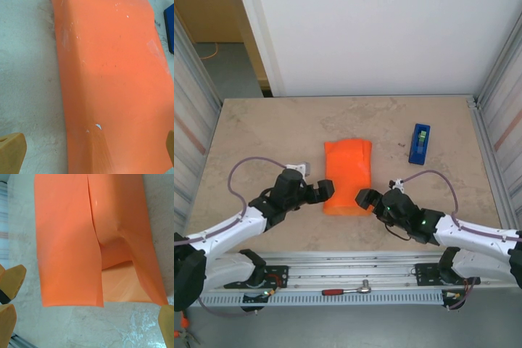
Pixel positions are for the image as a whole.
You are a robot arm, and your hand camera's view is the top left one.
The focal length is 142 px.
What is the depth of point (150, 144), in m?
0.15
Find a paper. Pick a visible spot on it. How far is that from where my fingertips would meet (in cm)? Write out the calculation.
Where the fingertips would meet: at (94, 137), depth ~ 9.4 cm
Paper: at (117, 84), depth ~ 15.3 cm
Ahead = object depth - fingertip depth = 15.3 - 9.4 = 5.9 cm
Right of the fingertips ~ 2.5 cm
Down from the fingertips ~ -3.7 cm
Total distance = sqrt(ahead**2 + right**2 + down**2) = sqrt(5.9**2 + 2.5**2 + (-3.7)**2) = 7.4 cm
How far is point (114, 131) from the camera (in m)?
0.14
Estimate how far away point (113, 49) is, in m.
0.16
